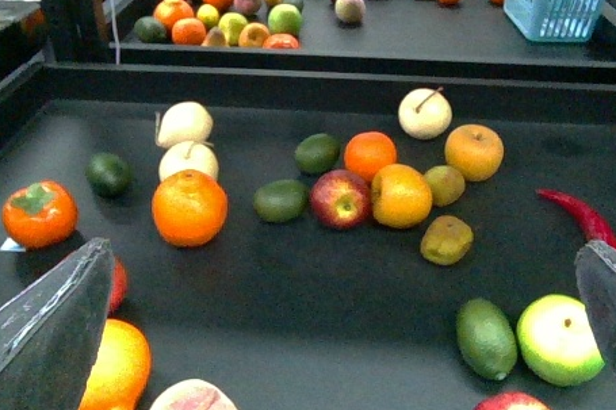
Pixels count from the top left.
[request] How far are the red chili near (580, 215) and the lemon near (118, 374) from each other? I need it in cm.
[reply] 61.1 cm
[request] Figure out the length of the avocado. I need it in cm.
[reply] 8.0 cm
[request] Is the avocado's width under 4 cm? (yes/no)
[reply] No
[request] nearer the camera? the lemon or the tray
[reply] The lemon
